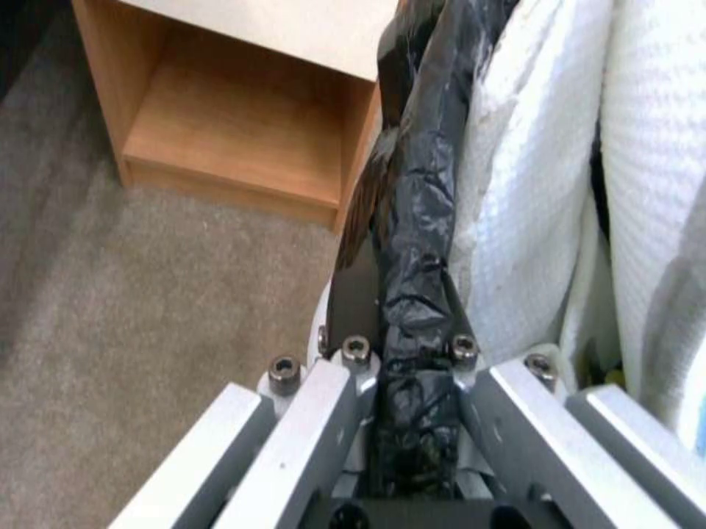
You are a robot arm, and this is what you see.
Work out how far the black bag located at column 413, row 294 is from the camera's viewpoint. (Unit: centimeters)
9.9 cm
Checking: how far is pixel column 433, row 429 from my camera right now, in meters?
0.089 m
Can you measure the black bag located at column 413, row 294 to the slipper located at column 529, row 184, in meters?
0.052 m
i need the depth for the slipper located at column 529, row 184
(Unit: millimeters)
117 mm
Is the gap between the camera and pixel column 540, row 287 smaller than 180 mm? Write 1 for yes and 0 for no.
1
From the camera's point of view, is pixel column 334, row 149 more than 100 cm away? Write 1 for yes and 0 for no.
0
